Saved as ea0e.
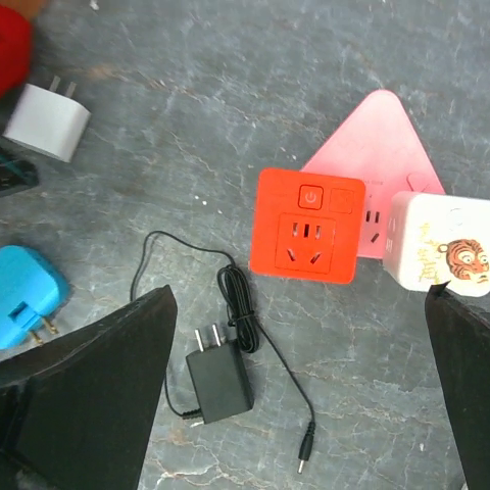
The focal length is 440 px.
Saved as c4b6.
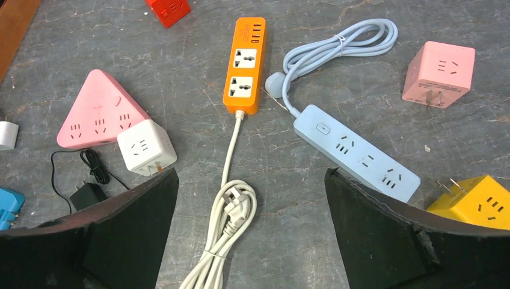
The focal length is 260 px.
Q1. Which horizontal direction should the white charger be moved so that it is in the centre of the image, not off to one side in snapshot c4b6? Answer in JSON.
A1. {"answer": "right"}

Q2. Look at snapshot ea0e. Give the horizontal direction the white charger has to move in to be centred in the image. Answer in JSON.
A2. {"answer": "right"}

